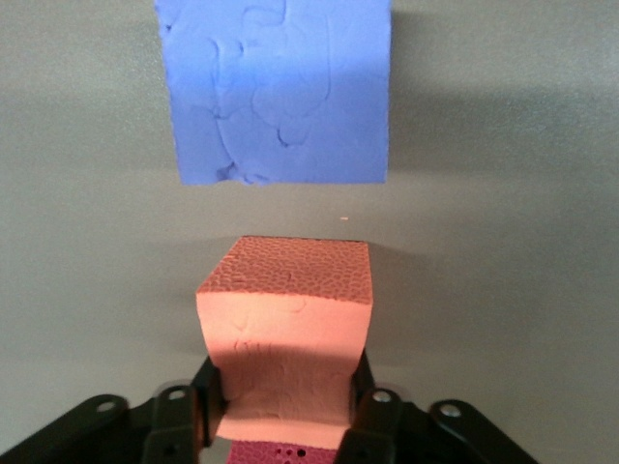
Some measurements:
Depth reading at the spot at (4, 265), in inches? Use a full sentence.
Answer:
From the lens, the spot at (4, 265) is about 7.7 inches away.
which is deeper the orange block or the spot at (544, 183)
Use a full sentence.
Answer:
Seen from the camera, of the orange block and the spot at (544, 183) the further one is the spot at (544, 183).
